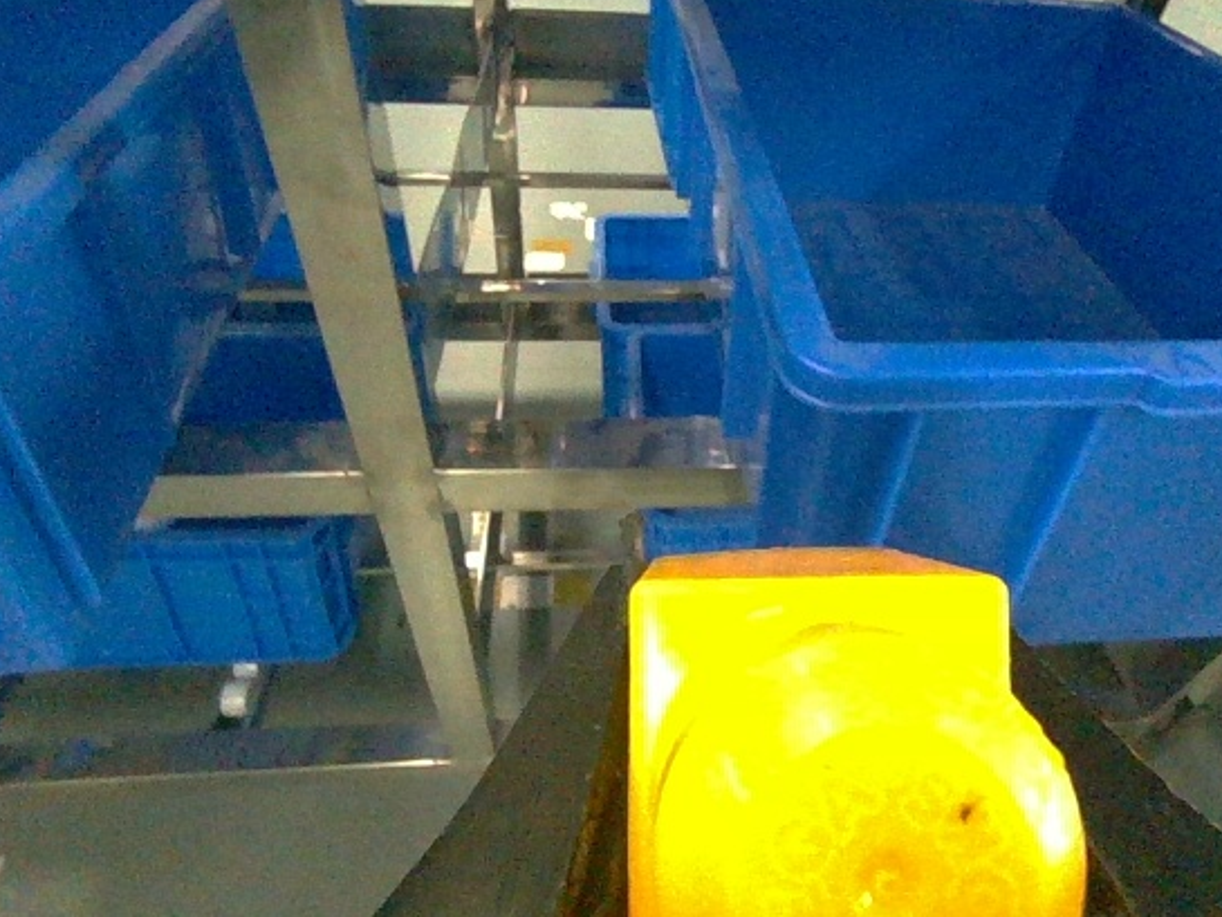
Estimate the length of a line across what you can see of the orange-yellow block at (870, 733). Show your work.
Actual span ≈ 3.0 cm
Edges: (628, 733), (1045, 733)
Span in pixels = 1045 - 628 = 417 px
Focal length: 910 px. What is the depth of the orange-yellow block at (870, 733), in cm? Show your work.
Depth = focal length * actual span / span in pixels = 910 * 3.0 / 417 = 6.5 cm
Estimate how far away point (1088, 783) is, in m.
0.067
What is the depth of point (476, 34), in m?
1.009
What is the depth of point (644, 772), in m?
0.068
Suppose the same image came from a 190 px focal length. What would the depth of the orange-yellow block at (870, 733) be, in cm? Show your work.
Depth = focal length * actual span / span in pixels = 190 * 3.0 / 417 = 1.4 cm
